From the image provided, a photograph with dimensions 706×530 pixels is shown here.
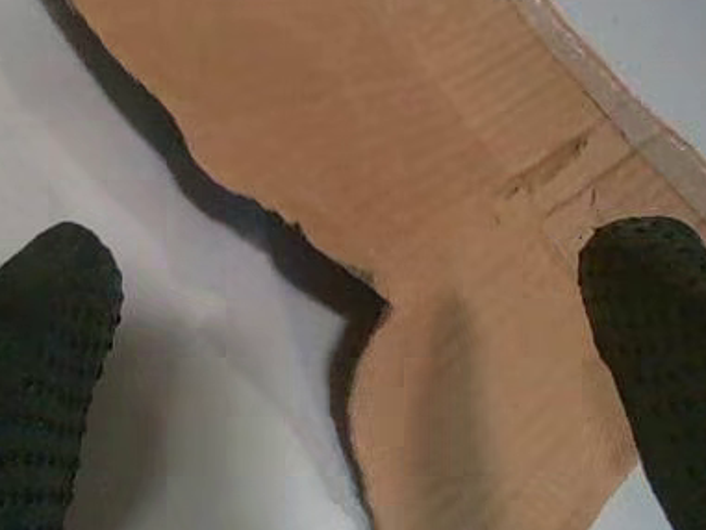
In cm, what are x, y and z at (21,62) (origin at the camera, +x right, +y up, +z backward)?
(-5.5, 3.3, -11.8)

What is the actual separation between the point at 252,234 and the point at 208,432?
0.04 m

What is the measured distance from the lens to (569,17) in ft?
0.81

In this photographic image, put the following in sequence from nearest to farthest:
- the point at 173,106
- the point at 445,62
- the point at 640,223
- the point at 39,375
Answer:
1. the point at 39,375
2. the point at 640,223
3. the point at 173,106
4. the point at 445,62

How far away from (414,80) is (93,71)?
0.274 feet

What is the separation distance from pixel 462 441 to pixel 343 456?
0.074 ft

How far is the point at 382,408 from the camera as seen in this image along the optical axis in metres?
0.13

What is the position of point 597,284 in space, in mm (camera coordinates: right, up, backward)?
(31, -2, -99)

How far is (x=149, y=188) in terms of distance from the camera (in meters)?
0.12

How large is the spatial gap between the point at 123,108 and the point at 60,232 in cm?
4.5

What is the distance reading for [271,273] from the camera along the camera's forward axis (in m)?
0.13

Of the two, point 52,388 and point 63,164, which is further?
point 63,164

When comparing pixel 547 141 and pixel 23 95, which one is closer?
pixel 23 95

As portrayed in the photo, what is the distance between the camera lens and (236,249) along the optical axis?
0.13 meters

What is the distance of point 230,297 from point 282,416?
0.067ft

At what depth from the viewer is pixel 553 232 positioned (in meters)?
0.18

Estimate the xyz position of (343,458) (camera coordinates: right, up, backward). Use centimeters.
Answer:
(-0.2, -3.0, -12.0)

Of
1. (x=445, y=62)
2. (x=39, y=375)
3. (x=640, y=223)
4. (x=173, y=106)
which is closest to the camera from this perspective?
(x=39, y=375)

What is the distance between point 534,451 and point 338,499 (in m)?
0.04

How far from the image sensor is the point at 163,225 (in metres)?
0.12

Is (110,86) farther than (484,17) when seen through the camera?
No

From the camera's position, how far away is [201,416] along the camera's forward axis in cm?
11.0

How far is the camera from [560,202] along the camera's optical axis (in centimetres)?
19.5
